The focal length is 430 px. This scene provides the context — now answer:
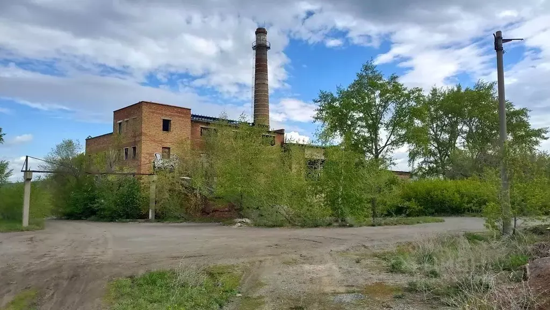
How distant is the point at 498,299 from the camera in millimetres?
5379

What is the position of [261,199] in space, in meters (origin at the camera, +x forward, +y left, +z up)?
(25.62, 0.82, -2.68)

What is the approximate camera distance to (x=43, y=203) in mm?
27891

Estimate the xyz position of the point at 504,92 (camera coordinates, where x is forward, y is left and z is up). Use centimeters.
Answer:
(1311, -700, 191)

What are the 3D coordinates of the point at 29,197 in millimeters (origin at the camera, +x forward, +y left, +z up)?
(25203, 14442, -2478)

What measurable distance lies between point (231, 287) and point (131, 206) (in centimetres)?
3038

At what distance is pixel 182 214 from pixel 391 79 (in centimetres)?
2207

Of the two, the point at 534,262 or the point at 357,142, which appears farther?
the point at 357,142

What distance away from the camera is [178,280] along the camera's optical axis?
26.7 ft

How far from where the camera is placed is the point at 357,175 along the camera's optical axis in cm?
2395

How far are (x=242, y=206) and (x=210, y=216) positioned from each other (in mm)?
6221

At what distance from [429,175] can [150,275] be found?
1779 inches

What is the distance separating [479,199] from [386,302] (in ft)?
96.2

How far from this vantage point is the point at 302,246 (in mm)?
14445

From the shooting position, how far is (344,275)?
9.03 metres

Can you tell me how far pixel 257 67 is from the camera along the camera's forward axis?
51.5 m

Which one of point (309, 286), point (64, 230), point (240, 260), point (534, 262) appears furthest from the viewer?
point (64, 230)

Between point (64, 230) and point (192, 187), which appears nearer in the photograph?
point (64, 230)

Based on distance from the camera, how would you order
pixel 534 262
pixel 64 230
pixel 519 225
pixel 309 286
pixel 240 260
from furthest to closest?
1. pixel 64 230
2. pixel 519 225
3. pixel 240 260
4. pixel 309 286
5. pixel 534 262

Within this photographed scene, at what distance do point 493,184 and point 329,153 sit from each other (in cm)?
1204

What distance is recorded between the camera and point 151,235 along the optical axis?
20.3 meters

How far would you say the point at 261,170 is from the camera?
27.3 meters
